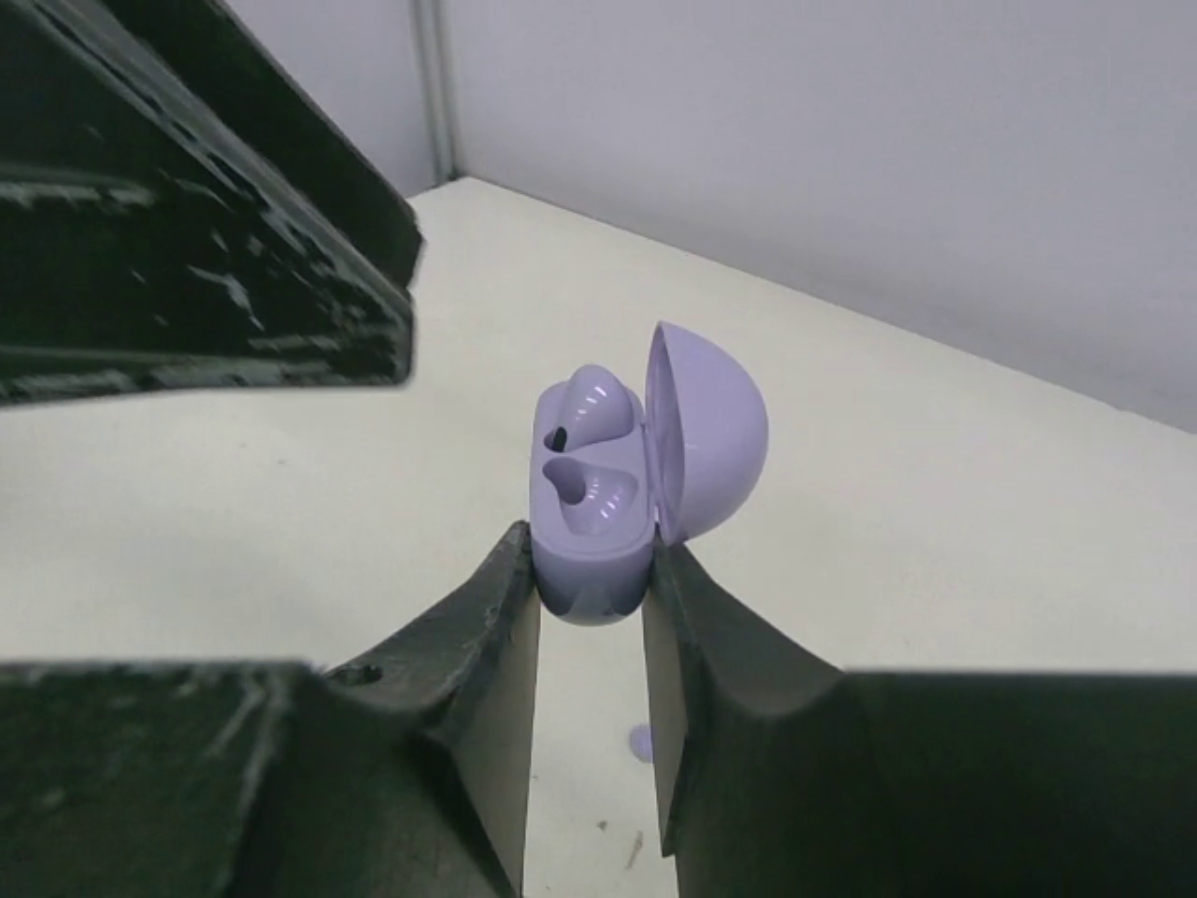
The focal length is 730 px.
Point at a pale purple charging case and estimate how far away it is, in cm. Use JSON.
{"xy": [687, 466], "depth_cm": 10.6}
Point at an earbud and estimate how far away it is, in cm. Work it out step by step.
Pixel: (595, 412)
Edge pixels: (561, 402), (631, 430)
Span in the image = sqrt((631 - 561)^2 + (430 - 402)^2) = 75 px
Real span: about 1.4 cm
Depth = focal length * real span / span in the image = 730 * 1.4 / 75 = 13.6 cm
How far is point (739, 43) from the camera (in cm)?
59.6
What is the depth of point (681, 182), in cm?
69.8
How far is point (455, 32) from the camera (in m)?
0.789
